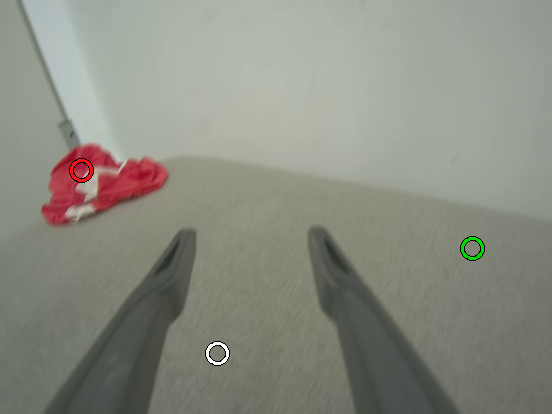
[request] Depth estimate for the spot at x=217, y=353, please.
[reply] Approx. 194 mm.
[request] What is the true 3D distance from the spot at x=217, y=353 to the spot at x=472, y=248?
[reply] Approx. 249 mm.
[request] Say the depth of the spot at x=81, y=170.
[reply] Approx. 482 mm.
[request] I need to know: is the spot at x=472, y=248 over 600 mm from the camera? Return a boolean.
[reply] False
